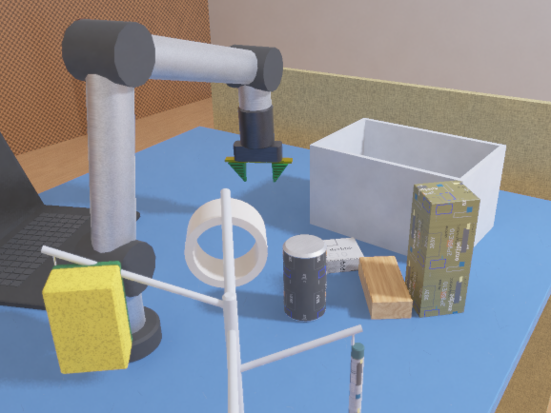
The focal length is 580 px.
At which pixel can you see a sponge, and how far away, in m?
(89,317), 0.467 m

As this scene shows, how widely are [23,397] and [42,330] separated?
0.468 ft

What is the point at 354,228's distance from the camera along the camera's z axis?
3.678 feet

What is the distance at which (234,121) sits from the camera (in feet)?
5.867

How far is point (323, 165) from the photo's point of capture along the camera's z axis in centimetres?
111.0

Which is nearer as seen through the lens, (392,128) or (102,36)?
(102,36)

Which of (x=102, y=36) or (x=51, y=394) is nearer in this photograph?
(x=102, y=36)

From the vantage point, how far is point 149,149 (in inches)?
62.83

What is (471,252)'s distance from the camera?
2.833 feet

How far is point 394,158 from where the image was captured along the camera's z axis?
4.045 feet

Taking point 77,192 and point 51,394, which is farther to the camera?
point 77,192

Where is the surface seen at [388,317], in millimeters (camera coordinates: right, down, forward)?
(173, 171, 900)

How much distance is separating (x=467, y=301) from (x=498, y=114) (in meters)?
0.564

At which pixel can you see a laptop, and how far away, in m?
(7, 225), 1.158 m

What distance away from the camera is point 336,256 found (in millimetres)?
1022

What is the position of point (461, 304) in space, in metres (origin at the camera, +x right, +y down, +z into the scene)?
(0.287, 0.150, 0.904)

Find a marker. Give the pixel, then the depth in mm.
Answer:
[356,386], 564 mm

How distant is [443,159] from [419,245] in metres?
0.347

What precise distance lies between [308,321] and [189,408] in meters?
0.235

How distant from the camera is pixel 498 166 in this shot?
3.534 ft
